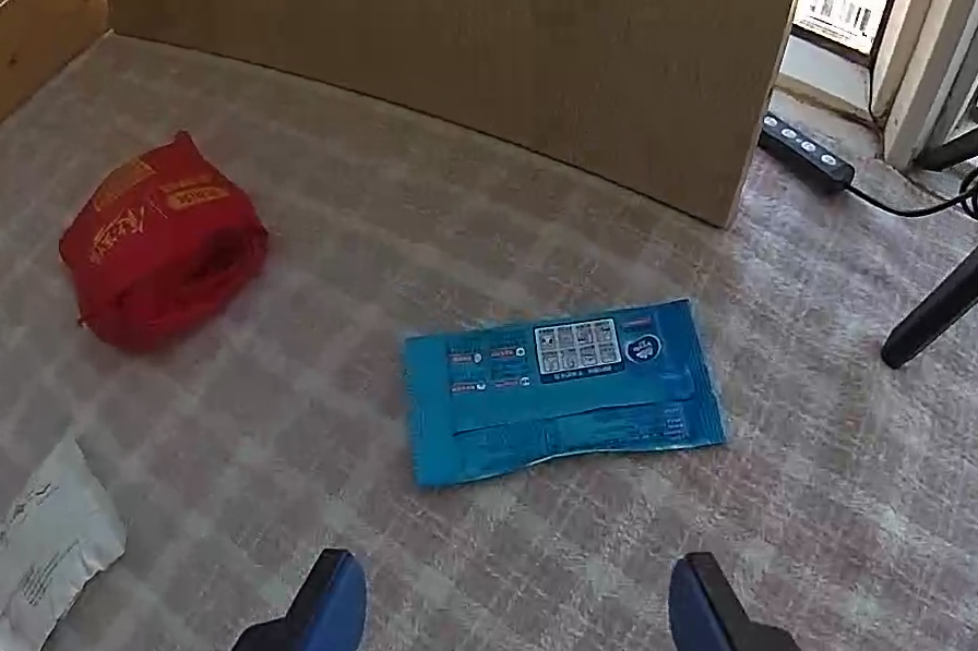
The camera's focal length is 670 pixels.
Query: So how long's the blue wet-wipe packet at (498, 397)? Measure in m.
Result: Looks like 0.123 m.
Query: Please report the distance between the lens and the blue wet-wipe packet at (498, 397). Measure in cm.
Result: About 26.9 cm.
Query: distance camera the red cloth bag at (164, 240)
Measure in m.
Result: 0.282 m, roughly.
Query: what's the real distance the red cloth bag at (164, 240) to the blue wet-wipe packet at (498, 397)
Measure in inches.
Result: Around 6.9 in, point to point.
